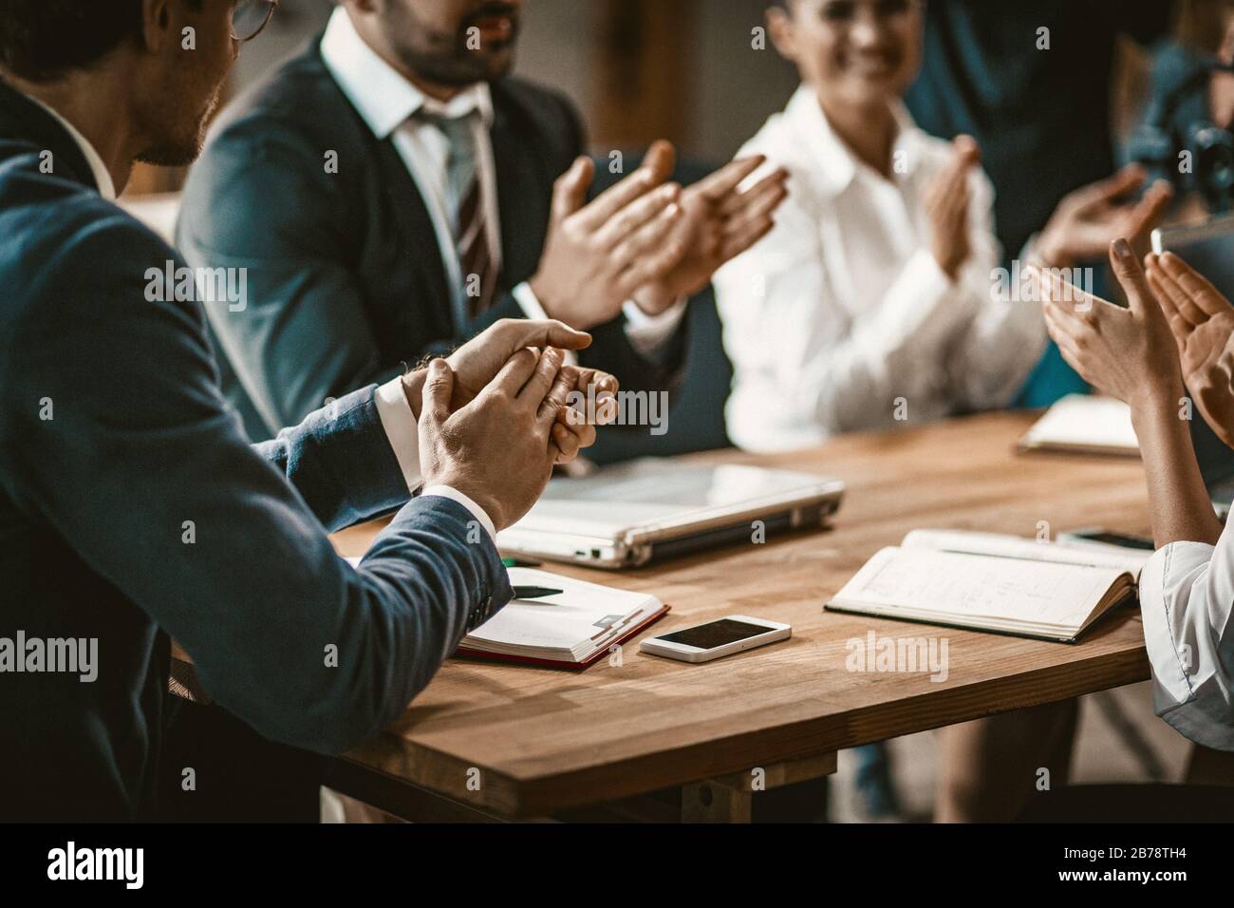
Find the real distance, not the image one, between the open notebook at 994,584 and the spot at pixel 204,48. Tell me briefly.
roughly 0.77 m
Find the real distance, not the image one, between the white smartphone at 717,639 and the wooden table at 769,686. Tell me briefly.
roughly 0.10 m
Find the real distance, not the image one, between the silver laptop at 665,512 and the shirt cuff at 400,430. Tell me briefly.
roughly 0.35 m
Find the real distance, not the image one, between the red-covered notebook at 562,624 and the spot at pixel 458,25. Tell me briefly.
roughly 0.88 m
Find the real distance, not the image one, between the spot at pixel 289,708 and the spot at pixel 501,510. Tell me briefly.
roughly 0.23 m
